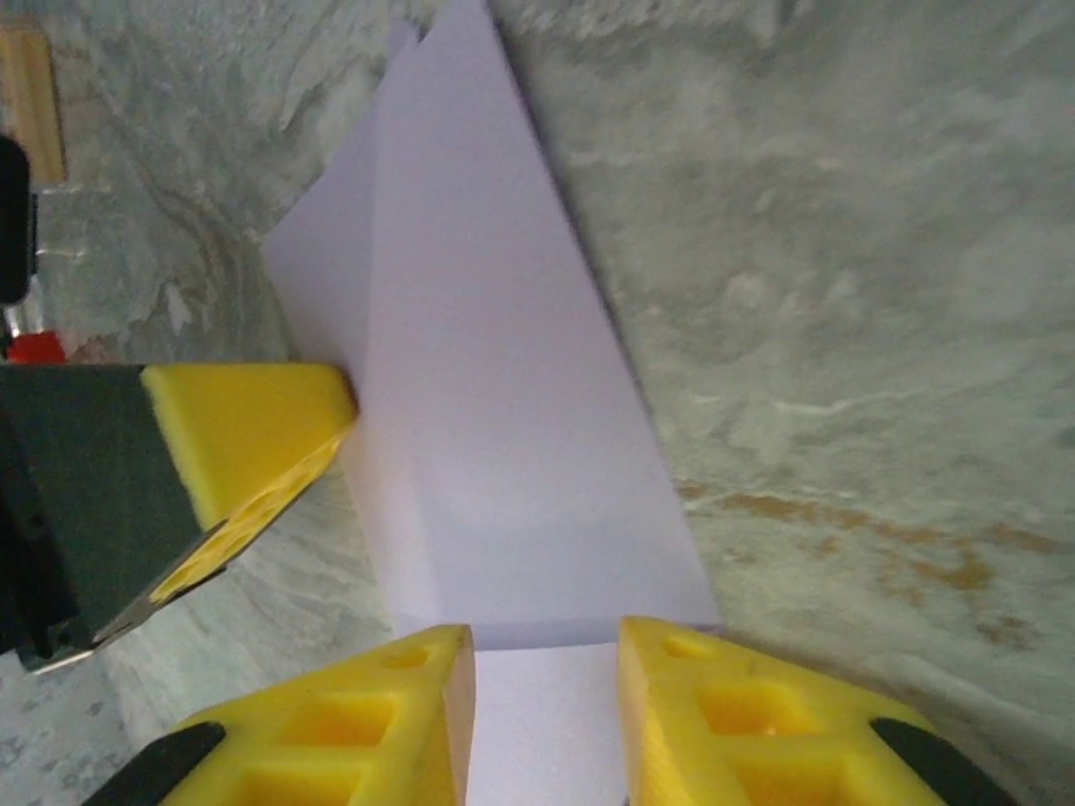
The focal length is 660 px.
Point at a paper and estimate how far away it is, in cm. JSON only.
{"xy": [513, 491], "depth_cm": 12.2}
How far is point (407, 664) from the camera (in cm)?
7.9
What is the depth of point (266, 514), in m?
0.162
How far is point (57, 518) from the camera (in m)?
0.131
